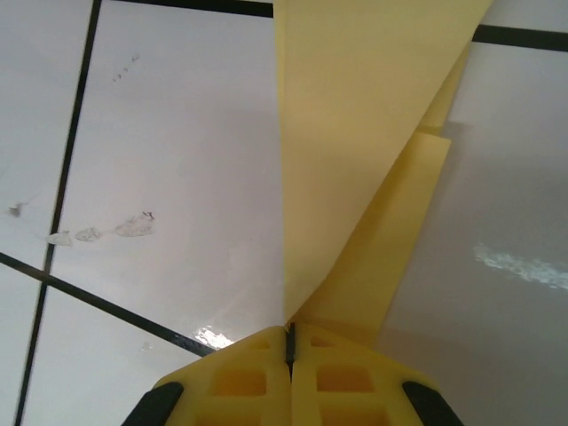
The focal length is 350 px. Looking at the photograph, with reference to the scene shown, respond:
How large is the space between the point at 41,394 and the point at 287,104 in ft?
0.446

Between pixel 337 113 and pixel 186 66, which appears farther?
pixel 186 66

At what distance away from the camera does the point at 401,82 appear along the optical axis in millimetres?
80

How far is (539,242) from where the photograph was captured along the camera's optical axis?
0.078 m

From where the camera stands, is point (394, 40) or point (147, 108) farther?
point (147, 108)

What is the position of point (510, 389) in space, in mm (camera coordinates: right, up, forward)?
(53, -40, 81)

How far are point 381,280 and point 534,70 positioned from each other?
0.059m

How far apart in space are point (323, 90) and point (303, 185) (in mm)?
24

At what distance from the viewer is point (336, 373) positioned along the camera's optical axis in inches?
2.67

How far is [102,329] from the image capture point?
0.118 m

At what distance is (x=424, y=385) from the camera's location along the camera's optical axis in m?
0.061

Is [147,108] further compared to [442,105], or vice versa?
[147,108]

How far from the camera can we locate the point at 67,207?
0.399ft

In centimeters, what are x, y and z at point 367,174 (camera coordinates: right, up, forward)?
(2.0, 1.0, 8.3)

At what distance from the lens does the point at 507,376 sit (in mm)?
81

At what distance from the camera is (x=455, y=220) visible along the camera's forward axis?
8.3 cm

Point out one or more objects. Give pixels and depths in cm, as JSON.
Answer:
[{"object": "yellow paper", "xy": [355, 133], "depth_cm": 8.3}]

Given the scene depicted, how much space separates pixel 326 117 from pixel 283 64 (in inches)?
0.91
